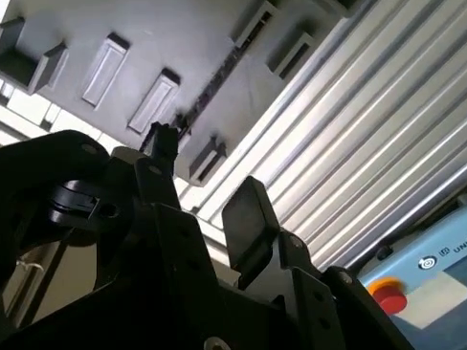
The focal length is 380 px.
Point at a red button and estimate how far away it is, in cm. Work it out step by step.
Position in the image: (389, 296)
Edges: (381, 287), (401, 310)
Apparent span = √((401 - 381)² + (310 - 287)²) = 30 px
Actual span ≈ 2.8 cm
Distance from the camera = focal length · actual span / apparent span = 380 · 2.8 / 30 = 35.5 cm
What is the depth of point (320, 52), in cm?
29.8
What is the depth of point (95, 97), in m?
0.303
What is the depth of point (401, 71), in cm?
30.5
